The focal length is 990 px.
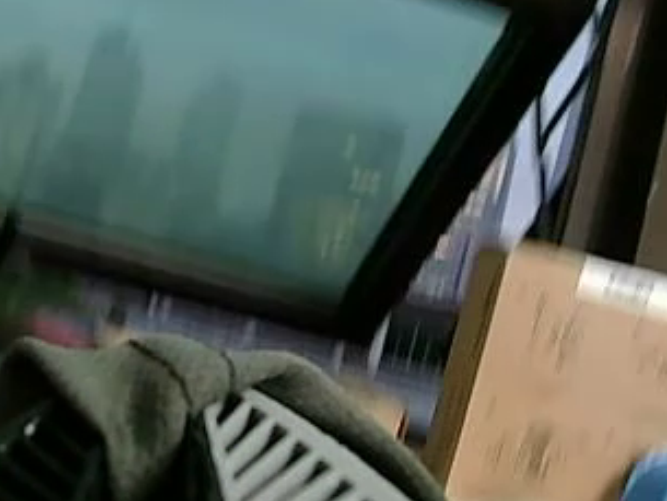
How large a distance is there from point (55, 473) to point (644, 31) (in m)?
0.703

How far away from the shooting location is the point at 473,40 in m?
0.797

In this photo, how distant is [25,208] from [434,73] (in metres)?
0.398

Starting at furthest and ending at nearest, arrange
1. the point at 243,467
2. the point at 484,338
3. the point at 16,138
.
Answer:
the point at 16,138 → the point at 484,338 → the point at 243,467

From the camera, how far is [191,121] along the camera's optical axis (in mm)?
854

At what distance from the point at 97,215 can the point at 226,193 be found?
129mm

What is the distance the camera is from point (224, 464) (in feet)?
0.352

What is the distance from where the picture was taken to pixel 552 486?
0.602 m

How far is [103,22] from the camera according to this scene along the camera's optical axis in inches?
31.28

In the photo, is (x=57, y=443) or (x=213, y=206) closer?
(x=57, y=443)

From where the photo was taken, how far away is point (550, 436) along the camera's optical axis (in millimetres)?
600

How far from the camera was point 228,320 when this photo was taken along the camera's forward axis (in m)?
0.947

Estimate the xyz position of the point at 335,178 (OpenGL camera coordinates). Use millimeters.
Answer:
(2, 64, -879)

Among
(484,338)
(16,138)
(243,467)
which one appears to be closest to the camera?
(243,467)

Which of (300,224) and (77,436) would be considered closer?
(77,436)

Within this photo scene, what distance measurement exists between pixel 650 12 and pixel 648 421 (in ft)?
0.976

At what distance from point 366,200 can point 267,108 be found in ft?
0.403

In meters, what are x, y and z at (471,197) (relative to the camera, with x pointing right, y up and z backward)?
(0.113, 0.044, -0.850)

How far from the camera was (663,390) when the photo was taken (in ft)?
2.042

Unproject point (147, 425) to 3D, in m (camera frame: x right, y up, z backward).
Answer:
(-0.023, -0.021, -0.119)

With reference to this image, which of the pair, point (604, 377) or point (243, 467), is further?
point (604, 377)

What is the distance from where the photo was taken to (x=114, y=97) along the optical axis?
841 millimetres

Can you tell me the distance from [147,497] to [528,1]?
713 millimetres
